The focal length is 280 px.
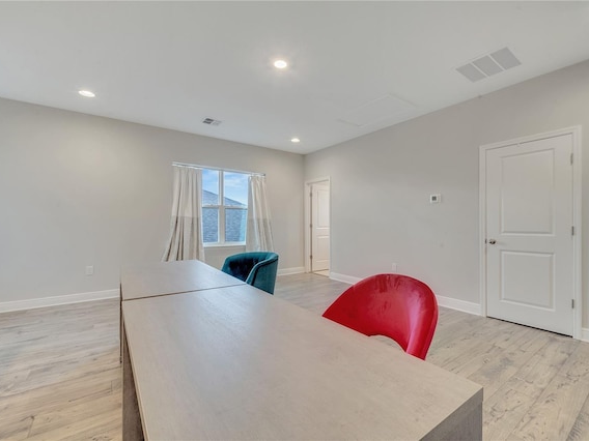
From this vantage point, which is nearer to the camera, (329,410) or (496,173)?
(329,410)

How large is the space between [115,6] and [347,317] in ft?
8.25

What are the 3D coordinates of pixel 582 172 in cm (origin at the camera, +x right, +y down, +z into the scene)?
(267, -45, 242)

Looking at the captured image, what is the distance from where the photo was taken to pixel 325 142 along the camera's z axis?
5024 mm

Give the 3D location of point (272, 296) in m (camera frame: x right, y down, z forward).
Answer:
(-0.10, 0.37, 1.35)

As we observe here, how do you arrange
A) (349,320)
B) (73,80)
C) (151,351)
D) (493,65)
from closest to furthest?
(151,351) → (349,320) → (493,65) → (73,80)

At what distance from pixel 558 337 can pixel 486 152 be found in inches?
78.7

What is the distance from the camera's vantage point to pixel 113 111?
377 centimetres

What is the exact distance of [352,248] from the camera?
15.8 ft

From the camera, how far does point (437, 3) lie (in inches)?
71.5

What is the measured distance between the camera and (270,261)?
2.36m

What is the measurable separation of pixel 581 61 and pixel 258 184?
4474 millimetres

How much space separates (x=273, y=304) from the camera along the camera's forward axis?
3.94 feet

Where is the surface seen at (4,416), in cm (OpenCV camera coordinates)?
(-168, 114, 169)

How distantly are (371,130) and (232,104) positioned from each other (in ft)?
7.25

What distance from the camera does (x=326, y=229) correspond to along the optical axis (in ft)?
20.3

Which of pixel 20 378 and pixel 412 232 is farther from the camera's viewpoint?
pixel 412 232

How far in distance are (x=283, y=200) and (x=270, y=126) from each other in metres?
1.78

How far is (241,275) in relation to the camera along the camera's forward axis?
2.90 m

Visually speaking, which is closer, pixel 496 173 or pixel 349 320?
pixel 349 320

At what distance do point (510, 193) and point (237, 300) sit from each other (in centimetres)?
314

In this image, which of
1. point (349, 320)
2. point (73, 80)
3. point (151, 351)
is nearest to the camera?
point (151, 351)

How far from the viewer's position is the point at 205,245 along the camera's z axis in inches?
193
